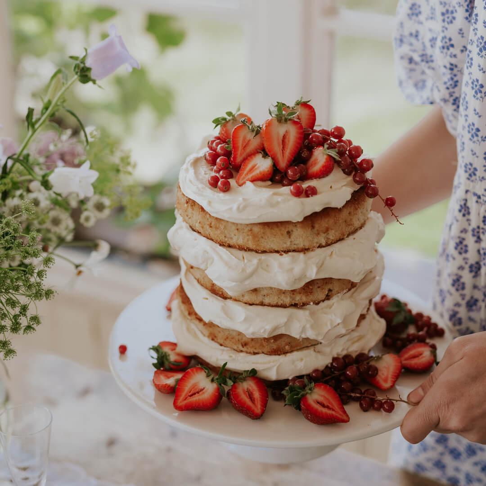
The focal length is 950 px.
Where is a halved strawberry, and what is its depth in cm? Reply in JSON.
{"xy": [282, 137], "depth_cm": 76.9}
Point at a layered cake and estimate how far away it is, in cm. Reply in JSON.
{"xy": [277, 246], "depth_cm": 78.3}
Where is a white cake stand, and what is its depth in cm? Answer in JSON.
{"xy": [230, 423], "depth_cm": 79.6}
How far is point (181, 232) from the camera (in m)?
0.83
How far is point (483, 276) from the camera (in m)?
0.93
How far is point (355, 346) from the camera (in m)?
0.86
